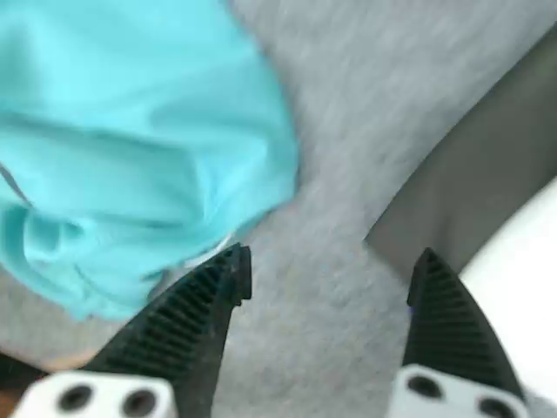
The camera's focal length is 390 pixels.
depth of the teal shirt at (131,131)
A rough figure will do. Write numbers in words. one hundred ninety millimetres
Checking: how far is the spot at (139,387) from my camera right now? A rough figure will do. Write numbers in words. seventy-four millimetres
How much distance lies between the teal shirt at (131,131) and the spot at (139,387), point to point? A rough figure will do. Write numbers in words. one hundred forty-two millimetres
